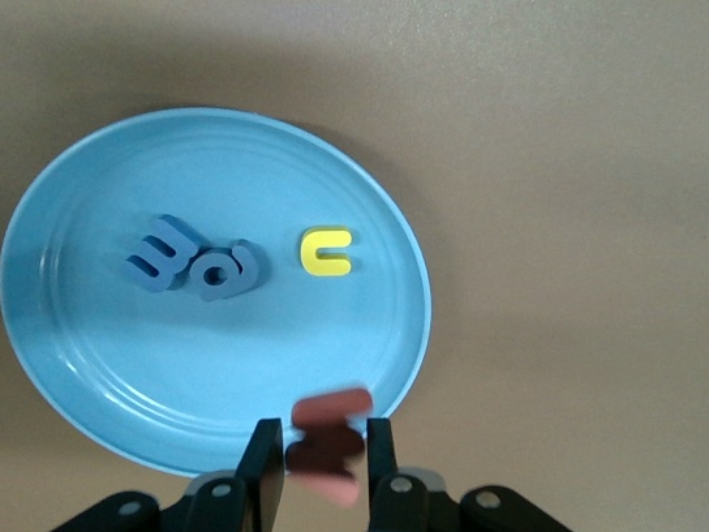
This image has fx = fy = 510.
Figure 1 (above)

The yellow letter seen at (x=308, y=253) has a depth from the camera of 0.240 m.
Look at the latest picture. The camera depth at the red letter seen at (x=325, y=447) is 0.147 m.
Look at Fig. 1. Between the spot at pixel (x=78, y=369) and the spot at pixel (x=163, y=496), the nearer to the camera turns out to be the spot at pixel (x=78, y=369).
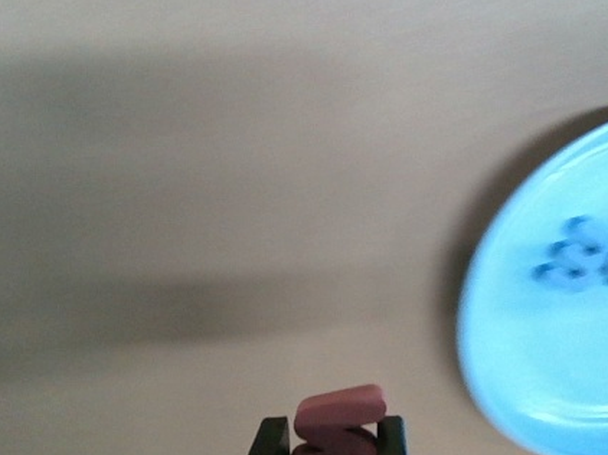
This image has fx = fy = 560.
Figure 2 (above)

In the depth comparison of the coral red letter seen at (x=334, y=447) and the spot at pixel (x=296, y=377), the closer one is the coral red letter seen at (x=334, y=447).
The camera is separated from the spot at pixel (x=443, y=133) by 0.246 m.
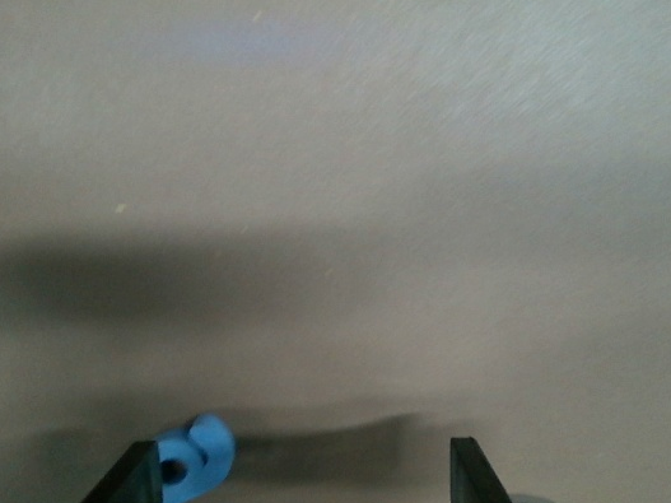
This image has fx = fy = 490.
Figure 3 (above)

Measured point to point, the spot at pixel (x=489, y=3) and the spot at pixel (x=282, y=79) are 0.066 m apart.
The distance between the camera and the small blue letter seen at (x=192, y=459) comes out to 0.163 m.
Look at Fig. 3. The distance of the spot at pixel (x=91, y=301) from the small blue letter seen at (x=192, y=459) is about 0.063 m.
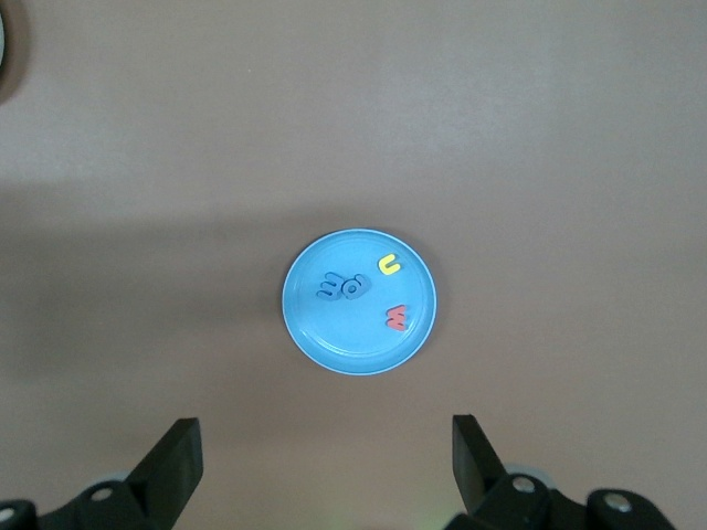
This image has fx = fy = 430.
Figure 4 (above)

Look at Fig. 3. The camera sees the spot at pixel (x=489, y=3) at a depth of 0.148 m.
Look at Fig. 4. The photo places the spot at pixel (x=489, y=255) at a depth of 0.554 m.
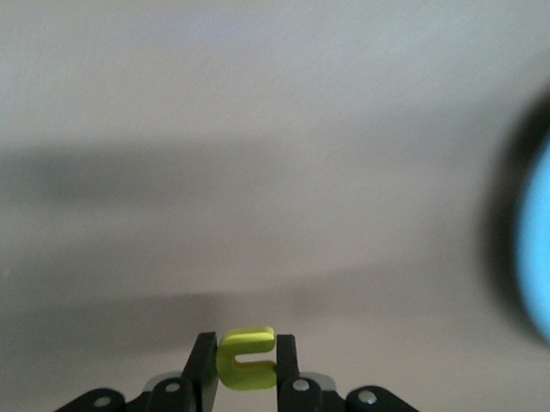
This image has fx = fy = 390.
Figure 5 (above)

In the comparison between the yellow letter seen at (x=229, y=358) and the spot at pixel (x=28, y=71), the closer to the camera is the yellow letter seen at (x=229, y=358).
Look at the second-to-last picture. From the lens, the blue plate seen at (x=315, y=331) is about 0.581 m away.
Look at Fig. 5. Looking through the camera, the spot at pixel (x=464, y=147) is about 0.204 m away.
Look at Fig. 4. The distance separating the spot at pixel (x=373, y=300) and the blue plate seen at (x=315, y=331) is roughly 0.091 m.
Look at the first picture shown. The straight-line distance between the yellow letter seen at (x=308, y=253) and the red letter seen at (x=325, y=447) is 0.111 m.
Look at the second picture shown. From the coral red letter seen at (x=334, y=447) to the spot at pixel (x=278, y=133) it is 0.144 m.
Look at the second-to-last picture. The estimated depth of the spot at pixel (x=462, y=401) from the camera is 0.606 m.
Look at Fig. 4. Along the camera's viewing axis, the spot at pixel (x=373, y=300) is 0.570 m out.
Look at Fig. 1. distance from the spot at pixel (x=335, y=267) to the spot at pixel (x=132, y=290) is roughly 0.102 m
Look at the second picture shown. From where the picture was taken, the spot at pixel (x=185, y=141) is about 0.248 m away.
